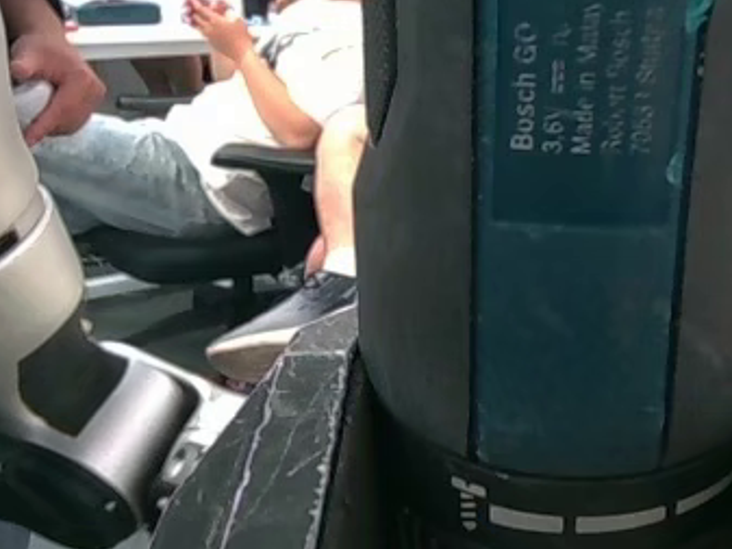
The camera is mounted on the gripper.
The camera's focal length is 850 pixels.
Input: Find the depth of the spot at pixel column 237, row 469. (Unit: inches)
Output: 2.7 in.
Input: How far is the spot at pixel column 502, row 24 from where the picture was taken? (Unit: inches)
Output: 2.3 in.
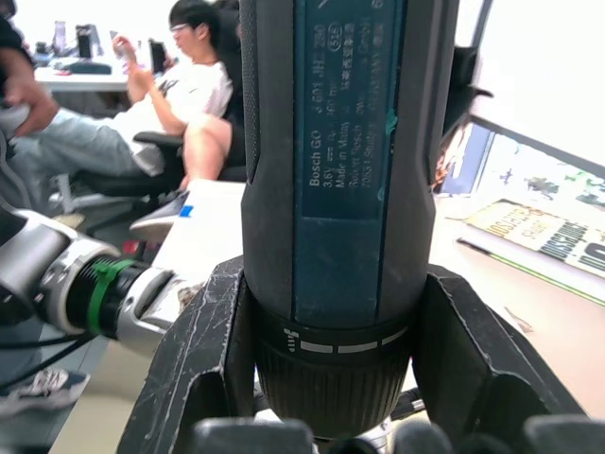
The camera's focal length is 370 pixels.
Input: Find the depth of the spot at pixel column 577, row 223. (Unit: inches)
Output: 21.8 in.
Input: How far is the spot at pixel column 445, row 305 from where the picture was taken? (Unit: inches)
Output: 2.8 in.
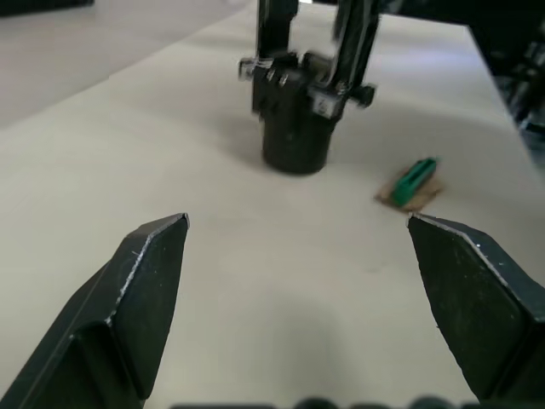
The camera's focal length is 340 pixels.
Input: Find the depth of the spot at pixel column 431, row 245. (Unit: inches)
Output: 3.5 in.
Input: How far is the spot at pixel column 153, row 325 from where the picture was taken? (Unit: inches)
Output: 2.8 in.
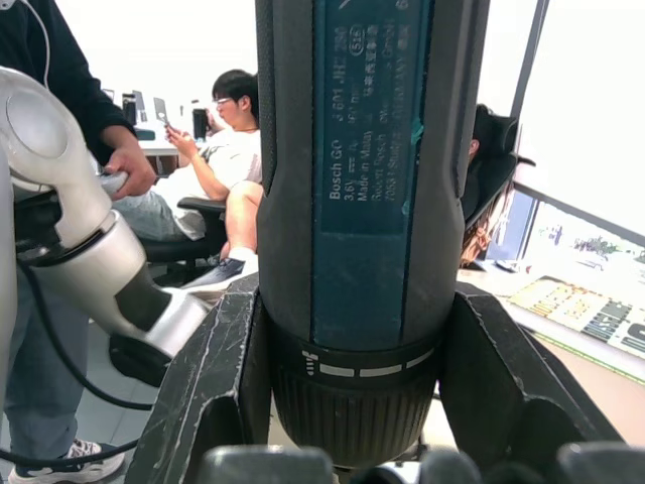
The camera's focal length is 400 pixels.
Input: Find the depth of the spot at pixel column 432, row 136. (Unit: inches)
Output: 2.4 in.
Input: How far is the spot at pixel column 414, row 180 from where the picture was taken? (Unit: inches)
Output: 2.4 in.
